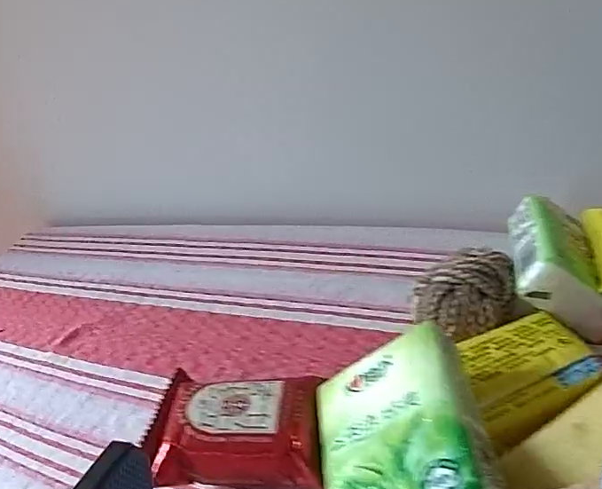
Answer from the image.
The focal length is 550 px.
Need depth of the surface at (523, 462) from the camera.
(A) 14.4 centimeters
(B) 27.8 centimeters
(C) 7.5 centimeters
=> A
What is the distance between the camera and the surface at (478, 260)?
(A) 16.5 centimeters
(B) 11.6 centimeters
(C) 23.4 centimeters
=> C
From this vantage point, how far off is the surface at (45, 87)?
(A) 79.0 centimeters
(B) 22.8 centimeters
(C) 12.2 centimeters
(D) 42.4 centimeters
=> D
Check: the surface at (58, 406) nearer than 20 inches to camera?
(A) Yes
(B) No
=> A
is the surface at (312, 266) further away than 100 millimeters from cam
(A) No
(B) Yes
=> B
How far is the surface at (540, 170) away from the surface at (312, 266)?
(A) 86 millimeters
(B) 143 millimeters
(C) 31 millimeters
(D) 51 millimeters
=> B
